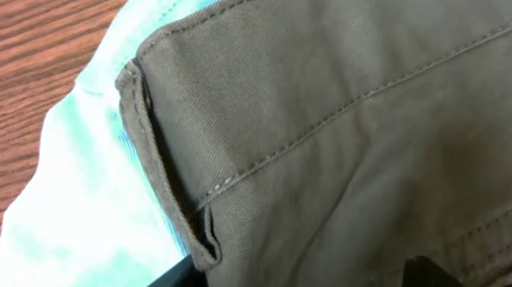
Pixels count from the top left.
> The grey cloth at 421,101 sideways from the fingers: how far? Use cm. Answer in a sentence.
The side offset from the fingertips to the grey cloth at 421,101 works out to 3.7 cm right.
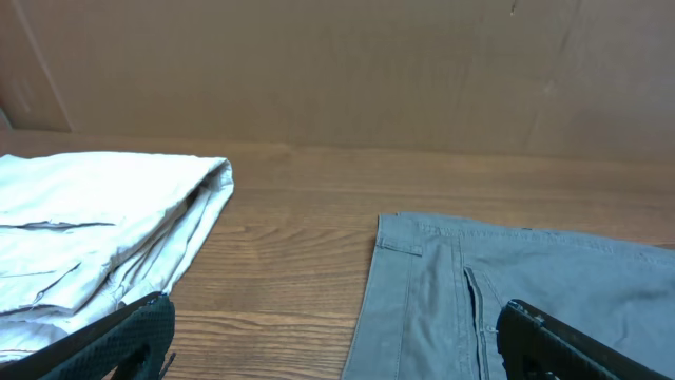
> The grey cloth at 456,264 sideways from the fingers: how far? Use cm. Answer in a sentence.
The side offset from the fingertips to the grey cloth at 456,264 works out to 12.1 cm right.
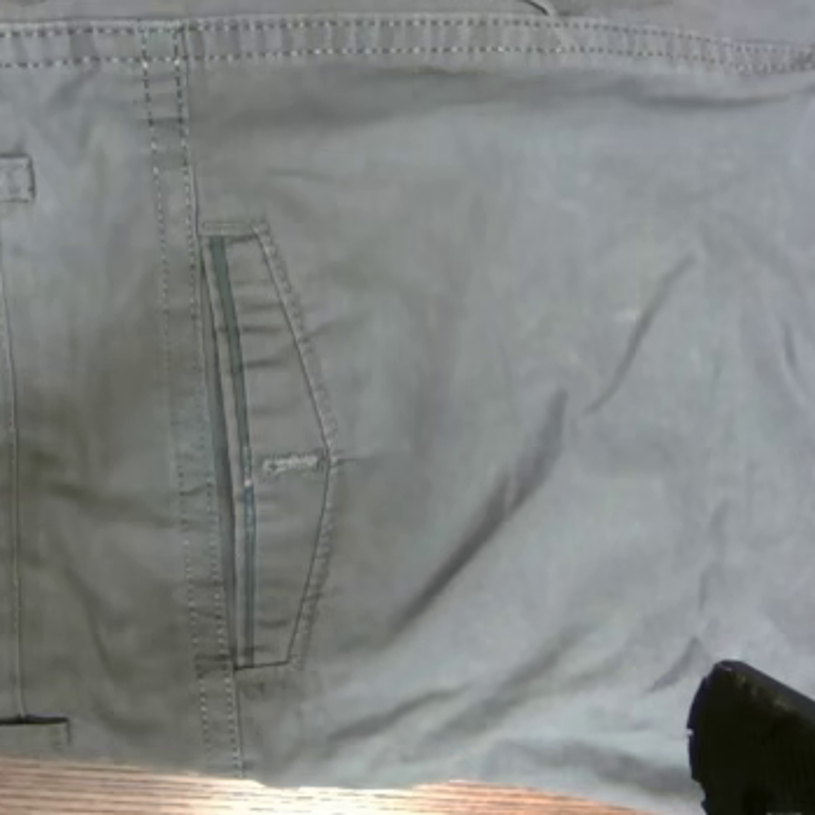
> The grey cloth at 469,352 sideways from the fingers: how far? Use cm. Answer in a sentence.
The side offset from the fingertips to the grey cloth at 469,352 works out to 4.2 cm right.
